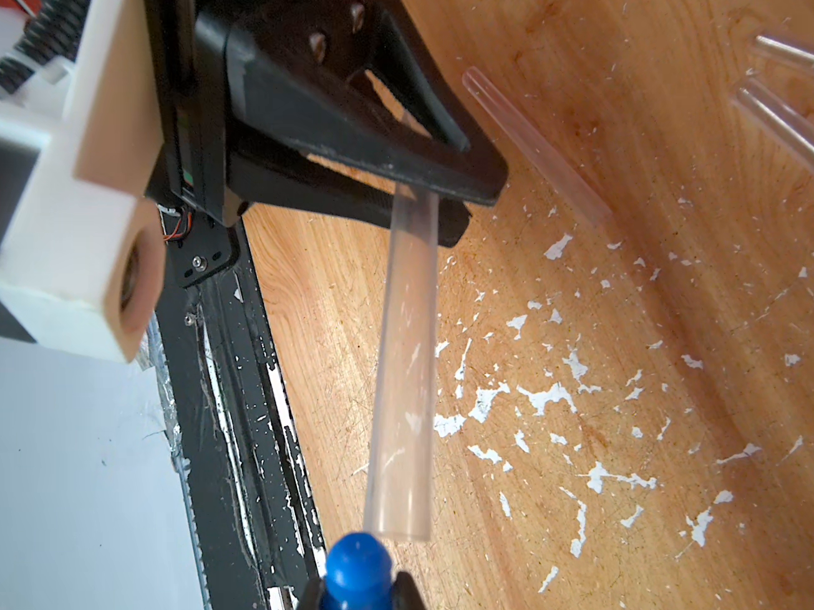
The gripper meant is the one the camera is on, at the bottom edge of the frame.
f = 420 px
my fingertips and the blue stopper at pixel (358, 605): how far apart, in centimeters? Distance is 1.4 centimeters.
